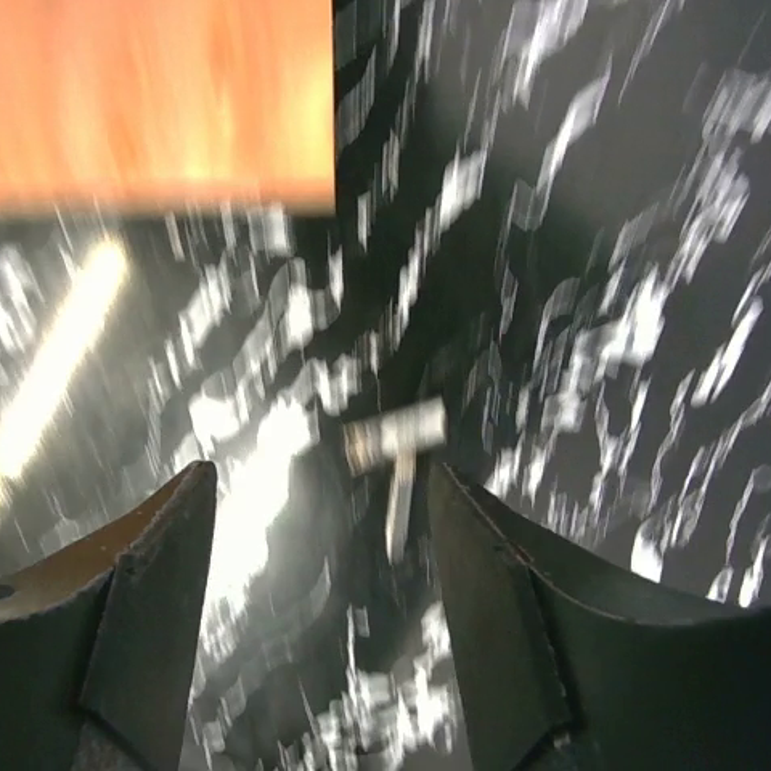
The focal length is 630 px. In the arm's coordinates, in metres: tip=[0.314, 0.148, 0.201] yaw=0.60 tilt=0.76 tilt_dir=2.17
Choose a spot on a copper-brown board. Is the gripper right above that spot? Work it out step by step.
Copper-brown board: at (114, 103)
Where the gripper would land: (325, 388)
Offset right in the picture ≈ -0.106 m
Offset up in the picture ≈ 0.148 m
Picture right, in the arm's axes = (cos(yaw), sin(yaw)) = (cos(0.60), sin(0.60)) = (0.825, 0.565)
Picture up, in the arm's axes = (-sin(yaw), cos(yaw)) = (-0.565, 0.825)
Move = offset right × picture right + offset up × picture up = -0.106 × (0.825, 0.565) + 0.148 × (-0.565, 0.825) = (-0.171, 0.062) m
New position = tip + move = (0.314, 0.148) + (-0.171, 0.062) = (0.143, 0.210) m
Length of the move = √((-0.171)² + 0.062²) = 0.182 m
Lined up (within 0.02 m)? 0.182 ≥ 0.02, so no
